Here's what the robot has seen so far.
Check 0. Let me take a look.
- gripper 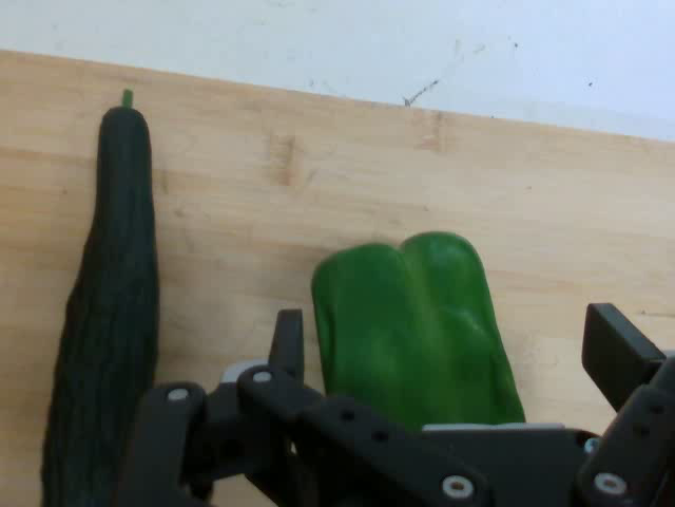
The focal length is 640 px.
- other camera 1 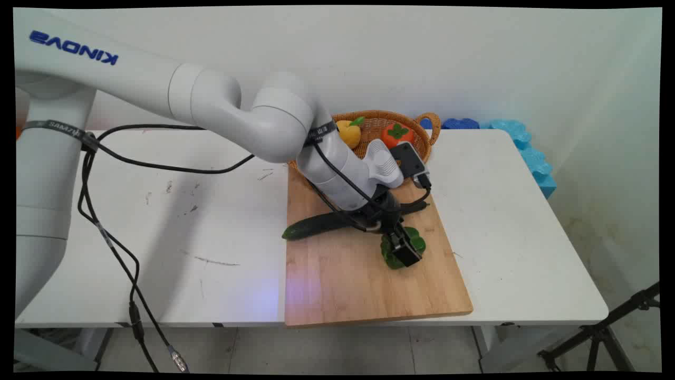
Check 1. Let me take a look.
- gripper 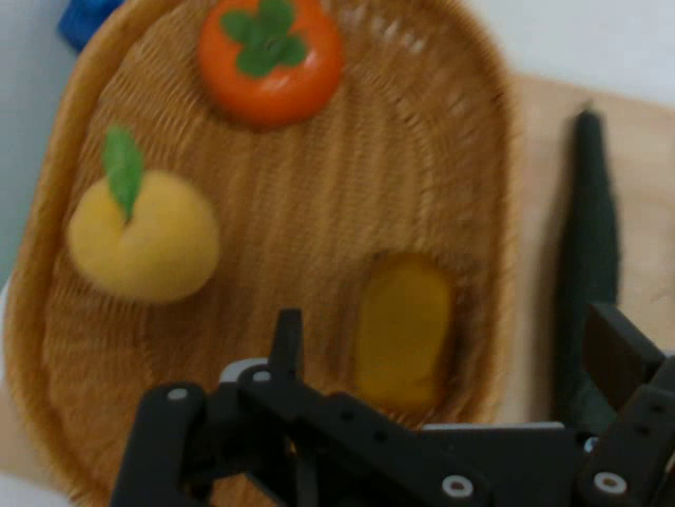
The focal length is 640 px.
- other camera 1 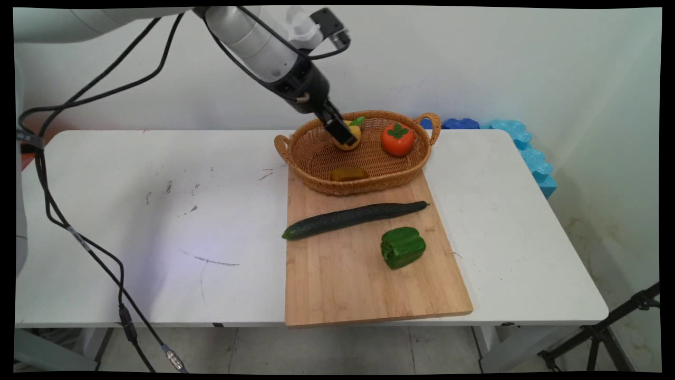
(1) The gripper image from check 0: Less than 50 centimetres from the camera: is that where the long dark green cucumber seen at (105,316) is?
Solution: yep
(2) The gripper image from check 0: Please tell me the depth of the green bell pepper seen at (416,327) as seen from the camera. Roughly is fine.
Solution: 21 centimetres
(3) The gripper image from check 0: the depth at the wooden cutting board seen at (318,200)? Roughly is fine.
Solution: 27 centimetres
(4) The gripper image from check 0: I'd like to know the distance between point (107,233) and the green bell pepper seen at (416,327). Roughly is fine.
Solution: 12 centimetres
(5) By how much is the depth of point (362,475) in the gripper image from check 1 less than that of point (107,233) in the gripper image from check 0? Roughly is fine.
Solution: 14 centimetres
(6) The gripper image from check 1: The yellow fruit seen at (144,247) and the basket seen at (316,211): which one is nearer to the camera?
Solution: the yellow fruit
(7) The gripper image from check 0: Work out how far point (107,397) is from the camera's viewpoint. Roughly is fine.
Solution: 22 centimetres
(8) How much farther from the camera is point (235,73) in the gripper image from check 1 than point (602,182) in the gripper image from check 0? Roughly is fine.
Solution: 10 centimetres
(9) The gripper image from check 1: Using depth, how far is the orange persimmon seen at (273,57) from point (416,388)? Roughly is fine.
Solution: 21 centimetres
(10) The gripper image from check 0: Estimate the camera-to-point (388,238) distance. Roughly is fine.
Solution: 27 centimetres
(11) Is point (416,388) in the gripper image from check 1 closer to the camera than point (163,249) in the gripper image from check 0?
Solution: nope
